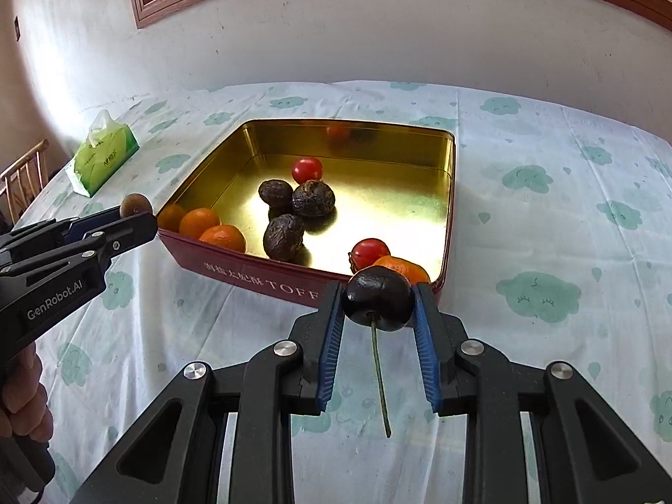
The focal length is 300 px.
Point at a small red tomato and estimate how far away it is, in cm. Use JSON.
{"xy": [368, 251], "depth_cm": 21.2}
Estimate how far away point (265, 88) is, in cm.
51.6
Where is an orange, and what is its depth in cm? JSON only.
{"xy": [229, 237], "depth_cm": 21.7}
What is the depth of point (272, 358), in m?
0.07
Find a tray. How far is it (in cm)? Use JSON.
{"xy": [390, 175], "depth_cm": 31.0}
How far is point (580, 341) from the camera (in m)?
0.17
